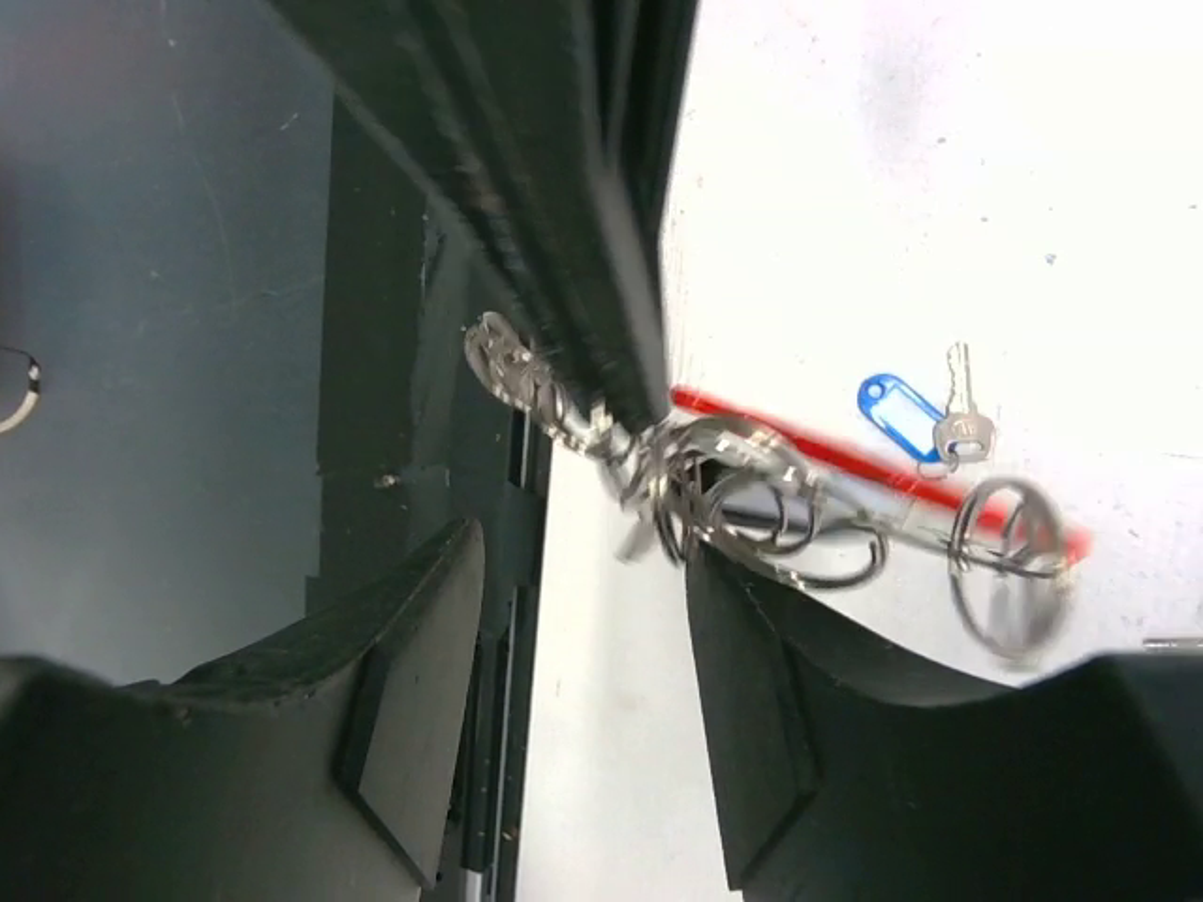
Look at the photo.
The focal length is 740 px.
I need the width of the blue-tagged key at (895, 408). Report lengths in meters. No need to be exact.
0.02 meters
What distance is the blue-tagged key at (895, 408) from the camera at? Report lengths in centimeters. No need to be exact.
33 centimeters
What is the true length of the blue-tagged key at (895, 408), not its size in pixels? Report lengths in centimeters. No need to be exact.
4 centimeters
